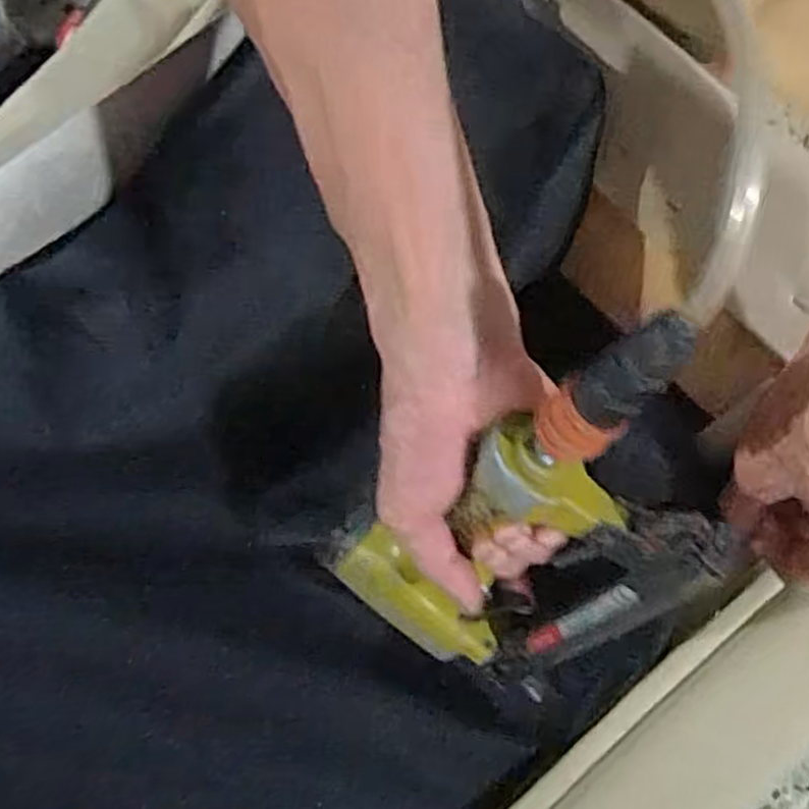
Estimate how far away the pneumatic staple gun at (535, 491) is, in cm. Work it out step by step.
Edges: (333, 575), (697, 329)
Actual size: about 18.8 cm
Size in pixels = sqrt((697 - 333)^2 + (575 - 329)^2) = 439 px
Focal length: about 780 px
Depth = focal length * actual size / size in pixels = 780 * 18.8 / 439 = 33.4 cm
